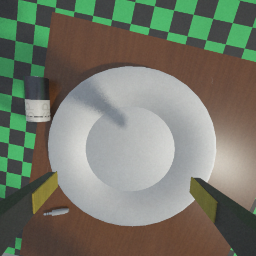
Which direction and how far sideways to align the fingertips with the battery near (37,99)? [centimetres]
My estimate is 9.6 centimetres left.
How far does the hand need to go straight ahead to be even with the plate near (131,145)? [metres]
The plate near (131,145): 0.076 metres.
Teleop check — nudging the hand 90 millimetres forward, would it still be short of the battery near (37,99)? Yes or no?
No.
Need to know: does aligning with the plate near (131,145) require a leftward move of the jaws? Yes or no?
No.
